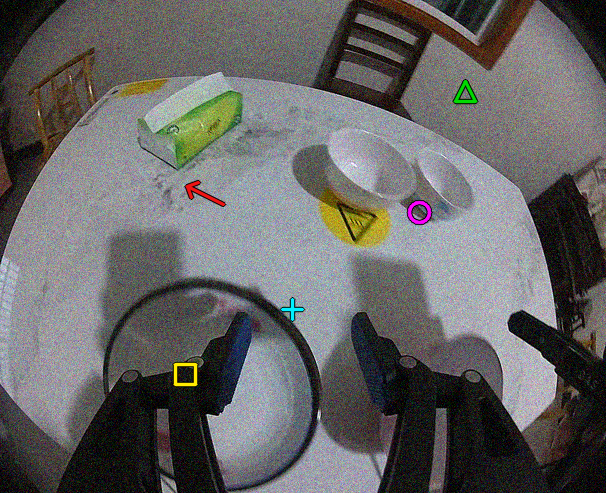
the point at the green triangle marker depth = 71.6cm
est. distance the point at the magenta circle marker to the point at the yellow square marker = 35.2cm
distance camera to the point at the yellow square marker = 6.6cm
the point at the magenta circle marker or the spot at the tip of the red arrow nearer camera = the spot at the tip of the red arrow
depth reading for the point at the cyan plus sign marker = 22.6cm
